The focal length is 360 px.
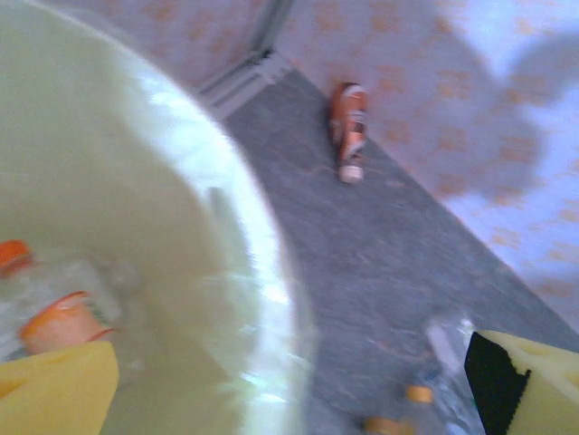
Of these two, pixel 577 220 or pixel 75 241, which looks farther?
pixel 577 220

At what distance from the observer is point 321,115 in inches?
24.62

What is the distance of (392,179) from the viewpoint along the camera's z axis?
2.104 ft

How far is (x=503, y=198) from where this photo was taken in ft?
2.00

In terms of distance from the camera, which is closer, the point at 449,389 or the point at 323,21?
the point at 449,389

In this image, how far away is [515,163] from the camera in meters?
0.56

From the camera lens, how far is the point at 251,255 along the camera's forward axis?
0.548 ft

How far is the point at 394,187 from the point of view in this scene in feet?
2.09

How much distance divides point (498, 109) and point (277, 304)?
1.723 ft

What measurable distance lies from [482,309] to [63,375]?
683 mm

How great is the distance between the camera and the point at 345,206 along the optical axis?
0.57m

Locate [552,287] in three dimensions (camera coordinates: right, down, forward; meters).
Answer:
(0.511, 0.132, 0.674)

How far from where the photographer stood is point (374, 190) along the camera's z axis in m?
0.61

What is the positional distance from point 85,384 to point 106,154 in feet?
0.52

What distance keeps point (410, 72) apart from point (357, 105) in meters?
0.09

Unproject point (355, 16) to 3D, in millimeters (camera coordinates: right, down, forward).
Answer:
(109, -310, 543)

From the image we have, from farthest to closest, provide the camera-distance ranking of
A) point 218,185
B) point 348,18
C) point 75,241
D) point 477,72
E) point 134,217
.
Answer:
point 348,18, point 477,72, point 75,241, point 134,217, point 218,185
